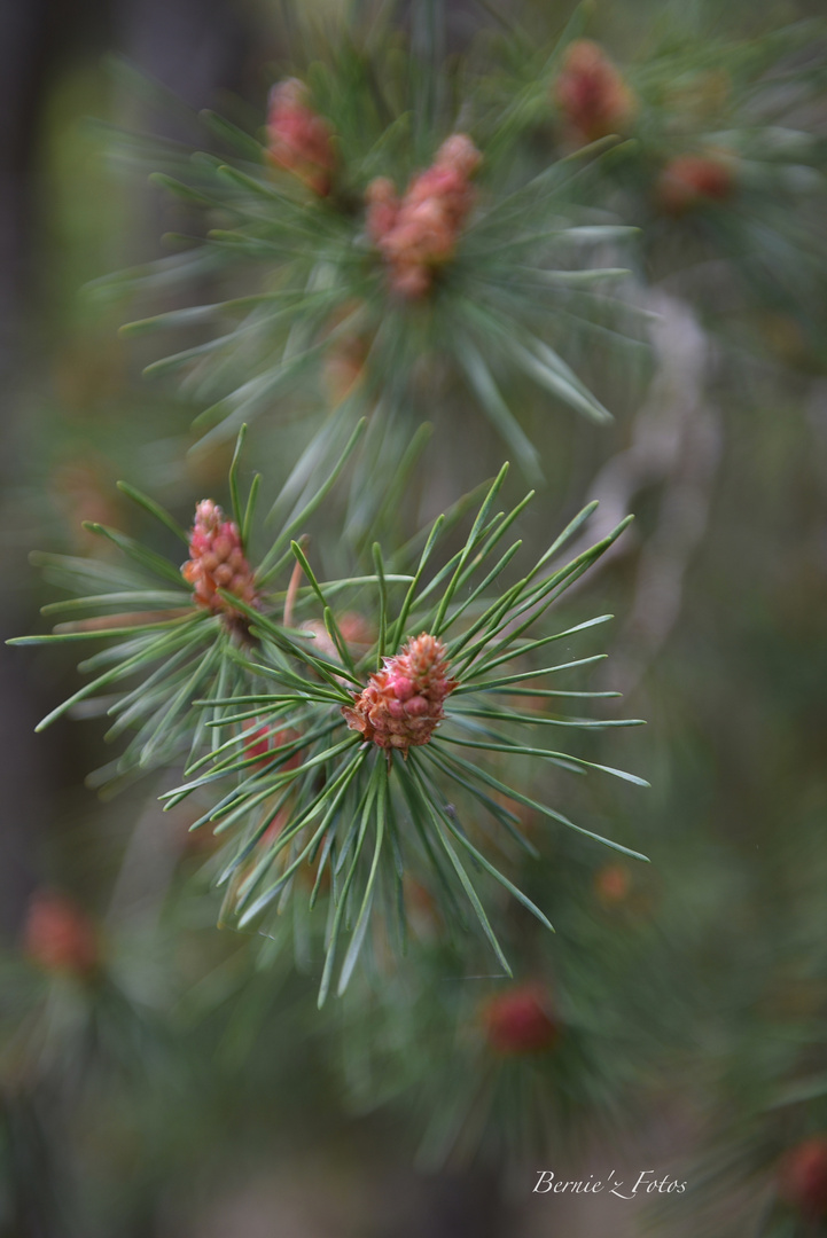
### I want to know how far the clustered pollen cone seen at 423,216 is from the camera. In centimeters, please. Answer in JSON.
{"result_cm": 18}

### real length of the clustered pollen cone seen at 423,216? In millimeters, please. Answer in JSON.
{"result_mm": 28}

